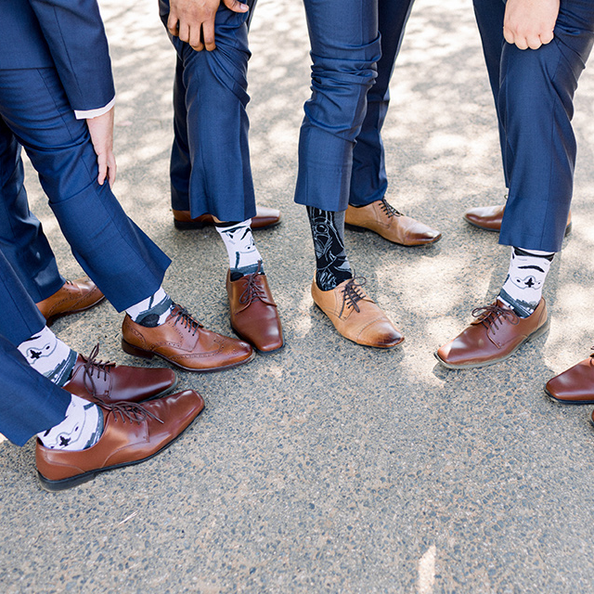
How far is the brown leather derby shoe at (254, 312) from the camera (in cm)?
194.1
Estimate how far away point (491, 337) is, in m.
1.81
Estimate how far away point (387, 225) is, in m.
2.29
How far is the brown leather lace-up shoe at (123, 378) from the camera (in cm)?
171.1
